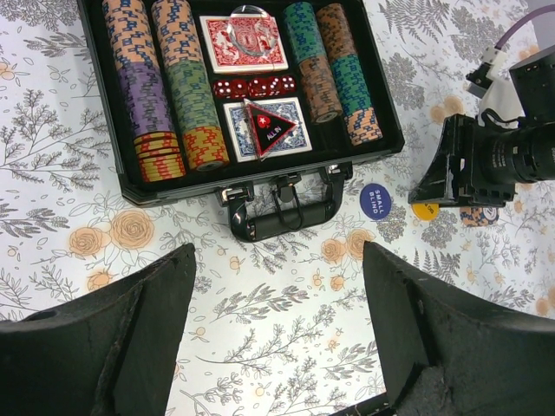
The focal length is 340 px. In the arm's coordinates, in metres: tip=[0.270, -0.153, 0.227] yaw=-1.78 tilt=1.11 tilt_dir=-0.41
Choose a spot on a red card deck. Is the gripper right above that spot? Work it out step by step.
Red card deck: at (244, 40)
Spot straight below the gripper: (200, 269)
Offset right in the picture ≈ 0.028 m
Offset up in the picture ≈ 0.249 m
Picture right, in the arm's axes = (cos(yaw), sin(yaw)) = (cos(-1.78), sin(-1.78)) = (-0.208, -0.978)
Picture up, in the arm's axes = (-sin(yaw), cos(yaw)) = (0.978, -0.208)
Move = offset right * picture right + offset up * picture up = 0.028 * (-0.208, -0.978) + 0.249 * (0.978, -0.208) = (0.238, -0.079) m
Target = tip + move = (0.270, -0.153) + (0.238, -0.079) = (0.508, -0.232) m
Length of the move = sqrt(0.238^2 + (-0.079)^2) = 0.251 m
Lined up (within 0.02 m)? 0.251 >= 0.02, so no
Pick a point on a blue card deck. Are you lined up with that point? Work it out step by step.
Blue card deck: at (297, 139)
Spot straight below the gripper: (200, 269)
Offset right in the picture ≈ 0.096 m
Offset up in the picture ≈ 0.144 m
Picture right, in the arm's axes = (cos(yaw), sin(yaw)) = (cos(-1.78), sin(-1.78)) = (-0.208, -0.978)
Picture up, in the arm's axes = (-sin(yaw), cos(yaw)) = (0.978, -0.208)
Move = offset right * picture right + offset up * picture up = 0.096 * (-0.208, -0.978) + 0.144 * (0.978, -0.208) = (0.121, -0.124) m
Target = tip + move = (0.270, -0.153) + (0.121, -0.124) = (0.391, -0.277) m
Length of the move = sqrt(0.121^2 + (-0.124)^2) = 0.173 m
Lined up (within 0.02 m)? 0.173 >= 0.02, so no
